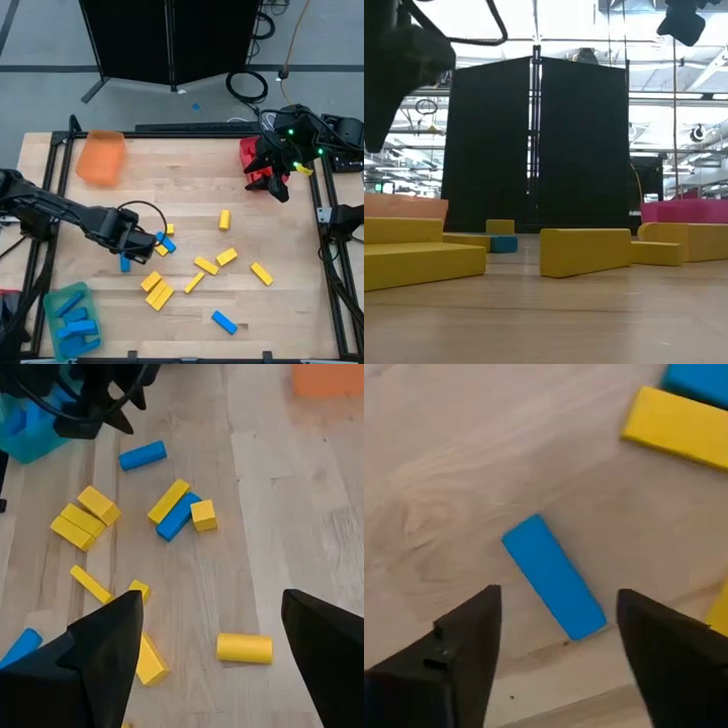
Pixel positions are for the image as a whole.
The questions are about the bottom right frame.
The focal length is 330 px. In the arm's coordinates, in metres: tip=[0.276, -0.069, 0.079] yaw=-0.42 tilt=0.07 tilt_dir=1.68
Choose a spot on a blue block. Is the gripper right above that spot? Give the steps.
Blue block: at (552, 575)
Spot straight below the gripper: (554, 546)
Error right in the picture ≈ -0.001 m
Error up in the picture ≈ -0.016 m
Picture right, in the arm's axes = (cos(yaw), sin(yaw)) = (cos(-0.42), sin(-0.42)) = (0.913, -0.408)
Picture up, in the arm's axes = (-sin(yaw), cos(yaw)) = (0.408, 0.913)
Move = error right · picture right + error up · picture up = -0.001 · (0.913, -0.408) + (-0.016) · (0.408, 0.913) = (-0.007, -0.014) m
Target = tip + move = (0.276, -0.069) + (-0.007, -0.014) = (0.269, -0.083) m
Distance to move = √((-0.007)² + (-0.014)²) = 0.016 m
Lined up (within 0.02 m)? 0.016 < 0.02, so yes
